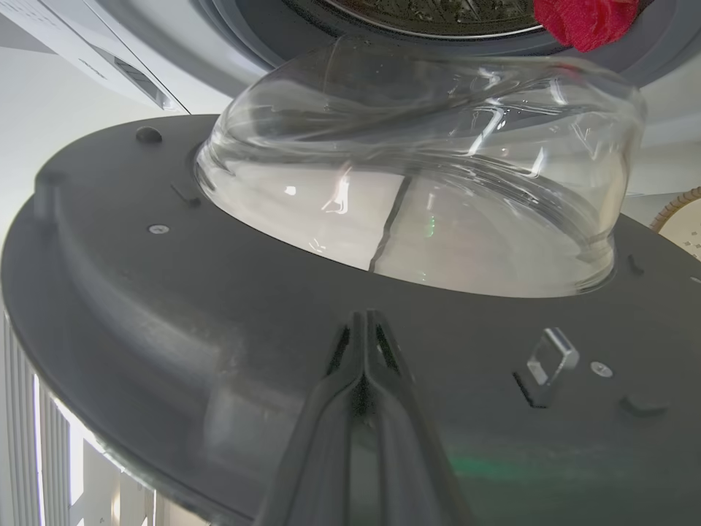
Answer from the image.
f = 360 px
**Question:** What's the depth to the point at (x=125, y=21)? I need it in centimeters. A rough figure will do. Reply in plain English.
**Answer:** The range from the camera to the point at (x=125, y=21) is 26 cm.

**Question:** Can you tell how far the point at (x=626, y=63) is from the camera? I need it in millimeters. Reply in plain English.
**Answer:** The distance from the camera to the point at (x=626, y=63) is 274 mm.

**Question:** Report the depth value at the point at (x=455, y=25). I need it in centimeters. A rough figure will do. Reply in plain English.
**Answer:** The estimated depth of the point at (x=455, y=25) from the camera is 36 cm.

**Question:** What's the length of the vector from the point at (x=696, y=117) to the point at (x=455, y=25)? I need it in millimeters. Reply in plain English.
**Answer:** The distance separating the point at (x=696, y=117) and the point at (x=455, y=25) is roughly 232 mm.

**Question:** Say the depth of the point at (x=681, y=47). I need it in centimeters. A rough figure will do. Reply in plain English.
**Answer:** The camera sees the point at (x=681, y=47) at a depth of 24 cm.

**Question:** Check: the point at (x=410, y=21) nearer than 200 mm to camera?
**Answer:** no

